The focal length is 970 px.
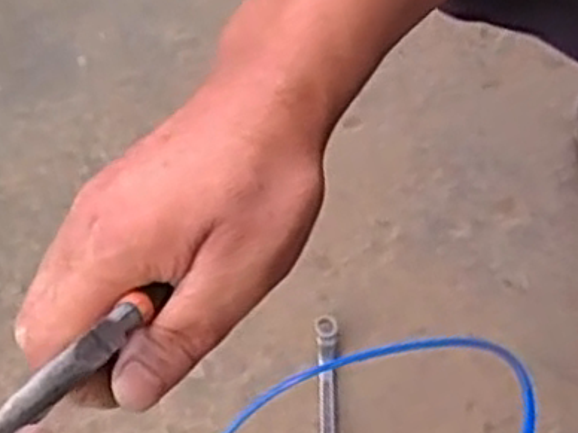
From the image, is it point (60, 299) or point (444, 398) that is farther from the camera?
point (444, 398)

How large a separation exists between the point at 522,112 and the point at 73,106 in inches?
13.28

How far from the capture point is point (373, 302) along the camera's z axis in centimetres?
68.7

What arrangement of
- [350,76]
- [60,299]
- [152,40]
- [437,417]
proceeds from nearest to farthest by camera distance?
1. [60,299]
2. [350,76]
3. [437,417]
4. [152,40]

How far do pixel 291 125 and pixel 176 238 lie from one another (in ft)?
0.200

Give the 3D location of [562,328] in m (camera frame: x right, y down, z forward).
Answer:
(0.188, 0.077, 0.684)

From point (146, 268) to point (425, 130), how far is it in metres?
0.436

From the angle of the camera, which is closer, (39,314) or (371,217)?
(39,314)

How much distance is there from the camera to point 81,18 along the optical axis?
2.501ft

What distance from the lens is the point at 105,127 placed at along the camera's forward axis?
0.721 m

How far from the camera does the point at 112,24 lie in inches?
29.87

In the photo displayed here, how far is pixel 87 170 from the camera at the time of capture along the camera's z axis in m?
0.703

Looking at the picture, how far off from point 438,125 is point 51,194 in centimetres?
29.2

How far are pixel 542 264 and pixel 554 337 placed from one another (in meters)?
0.052

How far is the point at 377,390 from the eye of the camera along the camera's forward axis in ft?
2.203

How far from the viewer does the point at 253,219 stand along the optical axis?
0.341 metres

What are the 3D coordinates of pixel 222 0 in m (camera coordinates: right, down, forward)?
(-0.053, -0.172, 0.771)

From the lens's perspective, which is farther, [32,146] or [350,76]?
[32,146]

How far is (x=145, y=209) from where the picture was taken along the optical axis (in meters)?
0.333

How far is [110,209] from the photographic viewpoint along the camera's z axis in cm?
33.9

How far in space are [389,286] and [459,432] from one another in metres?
0.109

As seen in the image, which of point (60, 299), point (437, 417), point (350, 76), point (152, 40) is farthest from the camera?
point (152, 40)

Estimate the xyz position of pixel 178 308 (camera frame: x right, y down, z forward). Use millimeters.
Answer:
(-39, 32, 337)
